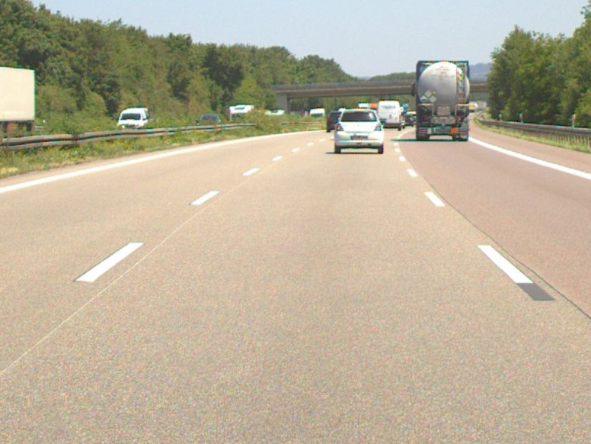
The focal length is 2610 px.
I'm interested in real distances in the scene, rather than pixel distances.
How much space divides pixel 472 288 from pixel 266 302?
244 cm

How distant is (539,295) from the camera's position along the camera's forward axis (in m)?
21.4

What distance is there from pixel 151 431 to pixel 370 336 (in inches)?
209

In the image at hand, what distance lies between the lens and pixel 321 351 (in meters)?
16.5

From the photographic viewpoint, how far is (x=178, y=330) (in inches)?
698

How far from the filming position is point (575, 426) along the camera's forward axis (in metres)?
12.7

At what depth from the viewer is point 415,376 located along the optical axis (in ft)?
49.1

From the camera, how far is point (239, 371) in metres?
15.0

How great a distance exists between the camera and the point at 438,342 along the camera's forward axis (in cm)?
1710

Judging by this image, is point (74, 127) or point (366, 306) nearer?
point (366, 306)

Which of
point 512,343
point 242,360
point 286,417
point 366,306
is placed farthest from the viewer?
point 366,306

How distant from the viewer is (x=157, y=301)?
2056 cm

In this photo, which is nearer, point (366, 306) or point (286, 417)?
point (286, 417)

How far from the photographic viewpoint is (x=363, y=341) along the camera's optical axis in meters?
17.1

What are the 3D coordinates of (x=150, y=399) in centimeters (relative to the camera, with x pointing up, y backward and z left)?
(-92, -1365, 76)

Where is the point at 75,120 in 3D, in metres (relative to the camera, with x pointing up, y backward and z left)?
(3.06, -79.33, 6.68)

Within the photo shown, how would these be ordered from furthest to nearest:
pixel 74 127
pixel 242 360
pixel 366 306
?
pixel 74 127
pixel 366 306
pixel 242 360

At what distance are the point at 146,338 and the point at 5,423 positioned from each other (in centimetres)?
467

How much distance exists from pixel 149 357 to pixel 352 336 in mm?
2035

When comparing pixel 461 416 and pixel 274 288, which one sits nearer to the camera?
pixel 461 416

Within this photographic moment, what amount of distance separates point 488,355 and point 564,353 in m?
0.54

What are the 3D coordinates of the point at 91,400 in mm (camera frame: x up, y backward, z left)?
(-916, -13581, 1057)

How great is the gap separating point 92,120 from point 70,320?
6121cm
